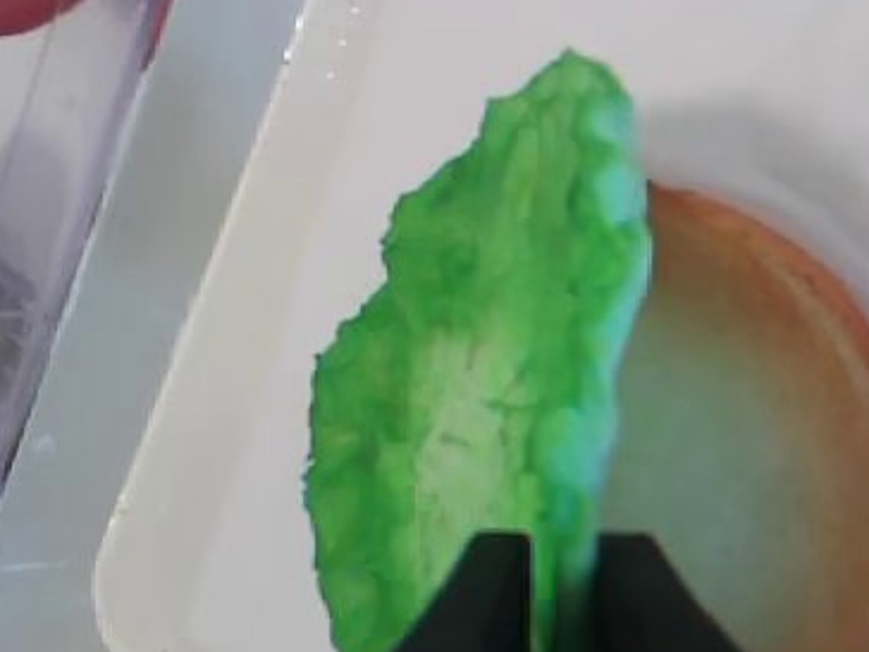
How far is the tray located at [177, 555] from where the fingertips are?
About 162 mm.
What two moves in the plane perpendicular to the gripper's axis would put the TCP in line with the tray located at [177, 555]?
84 mm left / 65 mm down.
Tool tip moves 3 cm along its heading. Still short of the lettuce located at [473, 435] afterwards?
No.
